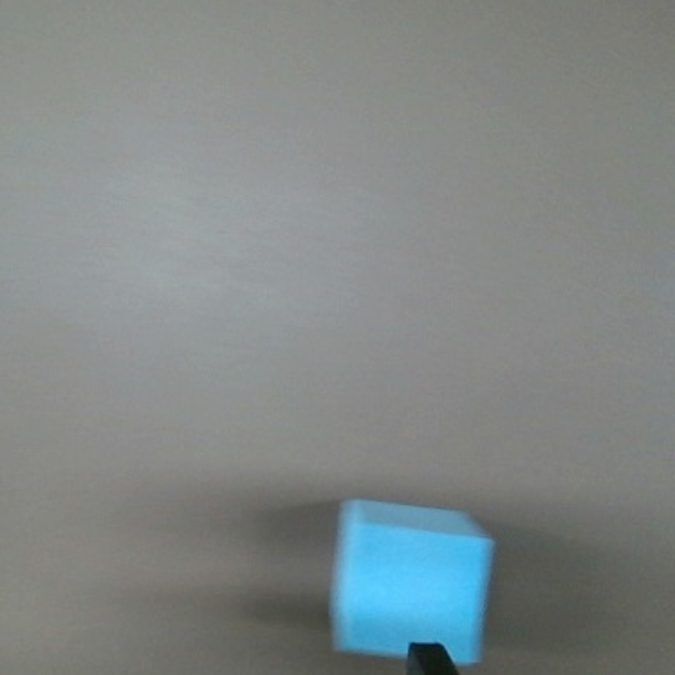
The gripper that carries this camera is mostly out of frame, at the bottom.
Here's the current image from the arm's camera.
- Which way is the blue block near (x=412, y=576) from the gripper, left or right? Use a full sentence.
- Relative to my fingers, the blue block near (x=412, y=576) is on my right.
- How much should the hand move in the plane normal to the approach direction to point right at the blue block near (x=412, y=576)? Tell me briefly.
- Go 8.4 centimetres to the right and 3.5 centimetres down.
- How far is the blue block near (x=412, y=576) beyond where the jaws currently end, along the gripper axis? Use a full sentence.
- Measured along the approach axis, the fingertips are short of the blue block near (x=412, y=576) by 14.9 centimetres.
